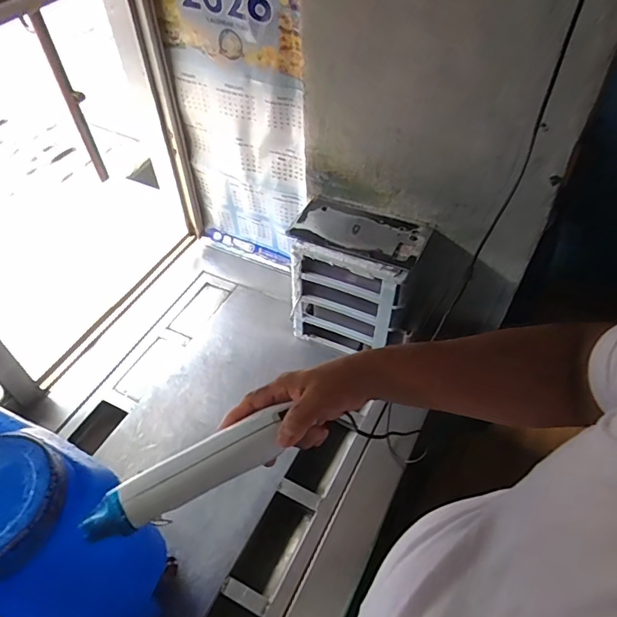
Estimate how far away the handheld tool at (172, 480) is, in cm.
44.2
